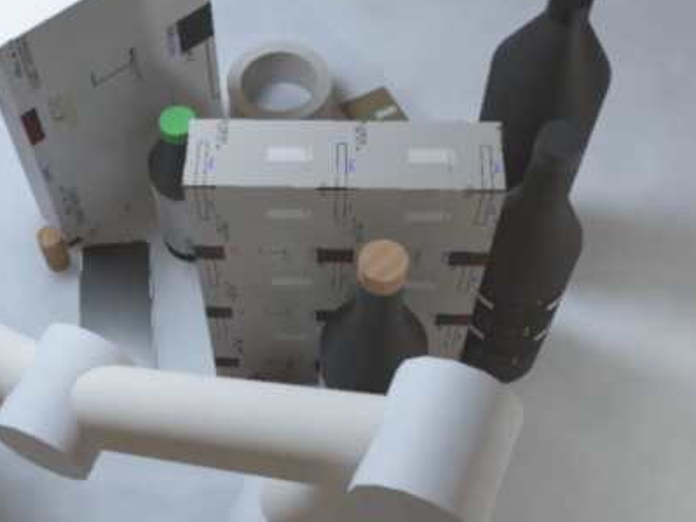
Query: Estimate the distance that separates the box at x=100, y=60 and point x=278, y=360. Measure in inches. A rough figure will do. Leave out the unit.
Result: 11
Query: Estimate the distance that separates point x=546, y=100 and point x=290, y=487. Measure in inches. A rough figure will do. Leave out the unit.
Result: 13
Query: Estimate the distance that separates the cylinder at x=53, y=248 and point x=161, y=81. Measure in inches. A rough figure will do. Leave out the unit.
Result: 7
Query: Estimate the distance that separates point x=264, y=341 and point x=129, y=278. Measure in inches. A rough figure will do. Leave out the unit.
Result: 7
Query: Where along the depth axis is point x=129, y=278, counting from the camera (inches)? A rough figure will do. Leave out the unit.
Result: 39
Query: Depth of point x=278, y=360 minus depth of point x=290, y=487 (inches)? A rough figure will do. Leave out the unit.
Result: 8
